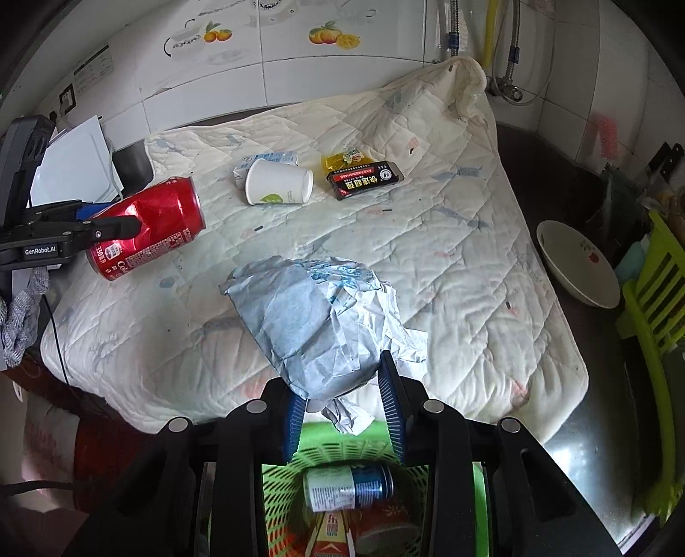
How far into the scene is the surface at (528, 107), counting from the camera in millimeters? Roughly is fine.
392mm
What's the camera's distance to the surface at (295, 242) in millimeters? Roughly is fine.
318mm
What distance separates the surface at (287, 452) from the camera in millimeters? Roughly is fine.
66mm
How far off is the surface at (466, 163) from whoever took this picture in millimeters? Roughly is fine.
387mm
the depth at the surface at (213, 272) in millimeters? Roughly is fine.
289mm
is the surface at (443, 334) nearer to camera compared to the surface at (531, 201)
Yes
